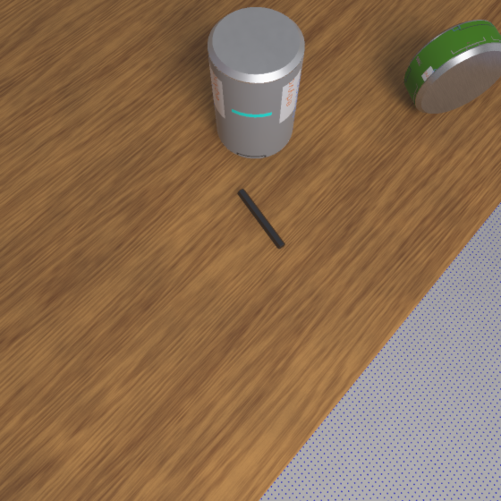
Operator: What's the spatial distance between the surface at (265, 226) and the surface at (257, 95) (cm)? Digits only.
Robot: 11.2
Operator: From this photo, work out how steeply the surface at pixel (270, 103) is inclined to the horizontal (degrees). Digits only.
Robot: 90
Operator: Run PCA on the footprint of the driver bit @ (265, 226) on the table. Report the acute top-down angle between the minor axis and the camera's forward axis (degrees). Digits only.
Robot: 56
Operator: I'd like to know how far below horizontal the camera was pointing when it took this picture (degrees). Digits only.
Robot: 70
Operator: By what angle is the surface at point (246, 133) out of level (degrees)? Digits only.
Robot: 90
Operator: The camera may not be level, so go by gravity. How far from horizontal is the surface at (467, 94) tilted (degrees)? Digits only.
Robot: 90
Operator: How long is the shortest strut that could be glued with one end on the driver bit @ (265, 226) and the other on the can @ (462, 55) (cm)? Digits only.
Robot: 17.7
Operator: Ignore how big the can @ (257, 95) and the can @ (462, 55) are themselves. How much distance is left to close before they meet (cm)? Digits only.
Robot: 10.7
